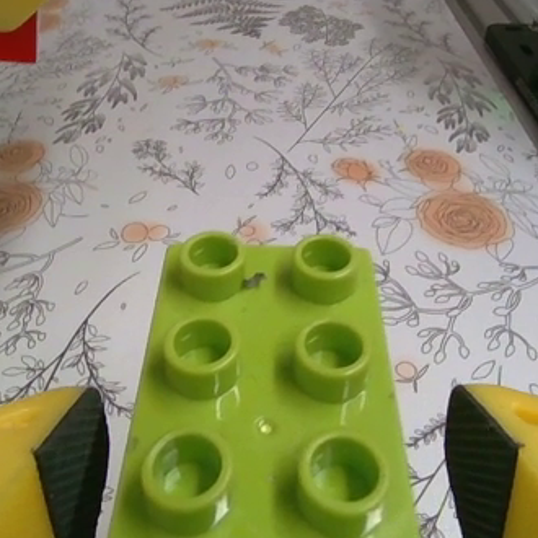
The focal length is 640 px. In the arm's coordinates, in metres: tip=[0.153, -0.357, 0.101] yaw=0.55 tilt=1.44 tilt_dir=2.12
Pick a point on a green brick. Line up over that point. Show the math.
Green brick: pixel (266, 455)
Going straight down, the gripper lands at: (275, 415)
Offset right in the picture ~ 0.000 m
Offset up in the picture ~ -0.014 m
Picture right, in the arm's axes = (cos(yaw), sin(yaw)) = (cos(0.55), sin(0.55)) = (0.853, 0.523)
Picture up, in the arm's axes = (-sin(yaw), cos(yaw)) = (-0.523, 0.853)
Move = offset right * picture right + offset up * picture up = 0.000 * (0.853, 0.523) + (-0.014) * (-0.523, 0.853) = (0.007, -0.012) m
New position = tip + move = (0.153, -0.357) + (0.007, -0.012) = (0.160, -0.369) m
Length of the move = sqrt(0.007**2 + (-0.012)**2) = 0.014 m
Lined up before the move (within 0.02 m)? 0.014 < 0.02, so yes
